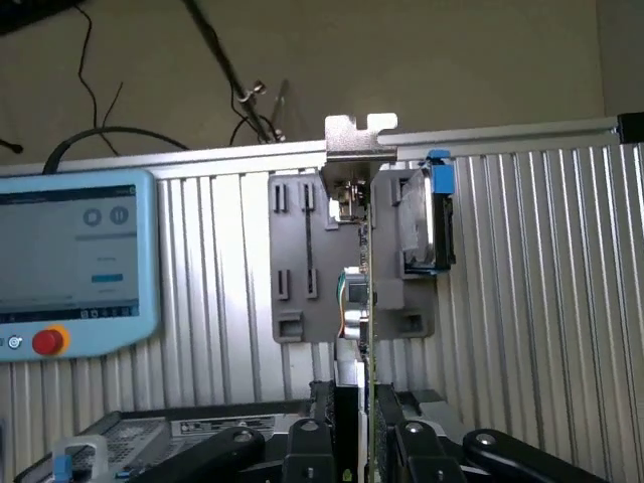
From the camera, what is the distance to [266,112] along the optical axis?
139.9cm

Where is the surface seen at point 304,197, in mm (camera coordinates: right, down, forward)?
(-21, -60, 490)

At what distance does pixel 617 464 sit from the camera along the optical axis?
0.502 meters

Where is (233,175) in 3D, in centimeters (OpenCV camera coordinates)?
(-11.6, -9.4, 52.8)

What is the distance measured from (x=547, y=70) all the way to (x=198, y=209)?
4.711 feet

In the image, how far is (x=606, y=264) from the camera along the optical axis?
512 mm

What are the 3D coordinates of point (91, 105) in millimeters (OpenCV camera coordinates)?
(-826, -506, 1407)

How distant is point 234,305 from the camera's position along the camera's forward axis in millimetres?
517

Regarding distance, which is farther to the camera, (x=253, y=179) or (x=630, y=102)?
(x=630, y=102)

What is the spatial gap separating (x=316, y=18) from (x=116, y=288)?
4.279 feet

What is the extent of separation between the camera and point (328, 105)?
4.559 ft

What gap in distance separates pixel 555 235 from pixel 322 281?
0.312 metres

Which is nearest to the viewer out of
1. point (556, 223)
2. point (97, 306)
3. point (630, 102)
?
point (97, 306)

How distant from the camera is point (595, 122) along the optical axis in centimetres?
52.1

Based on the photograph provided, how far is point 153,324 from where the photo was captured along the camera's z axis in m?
0.480

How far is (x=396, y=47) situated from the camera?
55.53 inches

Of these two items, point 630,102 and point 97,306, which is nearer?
point 97,306

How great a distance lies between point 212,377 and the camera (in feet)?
1.676

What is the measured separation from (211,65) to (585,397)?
56.48 inches

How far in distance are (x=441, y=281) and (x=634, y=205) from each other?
0.904 feet

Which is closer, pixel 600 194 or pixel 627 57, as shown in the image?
pixel 600 194

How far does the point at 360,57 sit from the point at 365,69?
49mm

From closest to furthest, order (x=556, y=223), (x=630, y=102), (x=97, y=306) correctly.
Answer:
(x=97, y=306) → (x=556, y=223) → (x=630, y=102)
